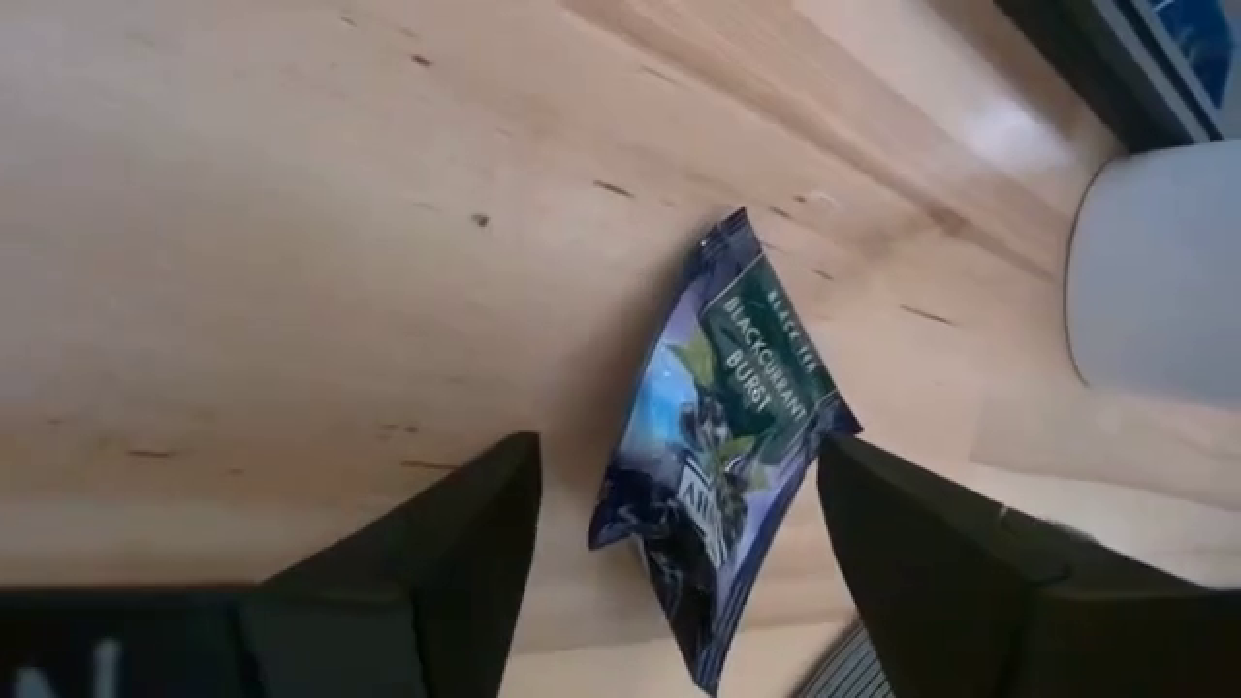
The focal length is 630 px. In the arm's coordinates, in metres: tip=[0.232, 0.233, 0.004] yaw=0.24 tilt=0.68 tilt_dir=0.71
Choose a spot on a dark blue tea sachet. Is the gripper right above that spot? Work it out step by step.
Dark blue tea sachet: at (728, 446)
Spot straight below the gripper: (683, 464)
Offset right in the picture ≈ 0.009 m
Offset up in the picture ≈ 0.002 m
Picture right, in the arm's axes = (cos(yaw), sin(yaw)) = (cos(0.24), sin(0.24)) = (0.971, 0.238)
Picture up, in the arm's axes = (-sin(yaw), cos(yaw)) = (-0.238, 0.971)
Move = offset right · picture right + offset up · picture up = 0.009 · (0.971, 0.238) + 0.002 · (-0.238, 0.971) = (0.008, 0.004) m
Goal = tip + move = (0.232, 0.233) + (0.008, 0.004) = (0.240, 0.237) m
Distance to move = √(0.008² + 0.004²) = 0.009 m
Lined up (within 0.02 m)? 0.009 < 0.02, so yes
